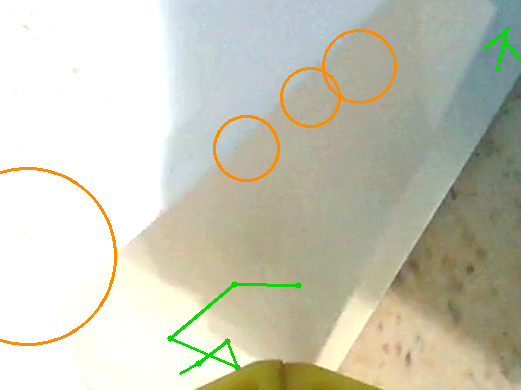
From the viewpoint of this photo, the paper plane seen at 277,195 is 10.4 centimeters away.
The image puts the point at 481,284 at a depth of 9.5 centimeters.
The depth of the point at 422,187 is 9.4 centimeters.
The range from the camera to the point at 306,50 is 9.7 centimeters.
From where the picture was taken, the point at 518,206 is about 8.8 centimeters away.
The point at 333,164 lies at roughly 9.8 centimeters from the camera.
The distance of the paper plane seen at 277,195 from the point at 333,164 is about 1.2 centimeters.
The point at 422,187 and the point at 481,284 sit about 1.8 centimeters from each other.
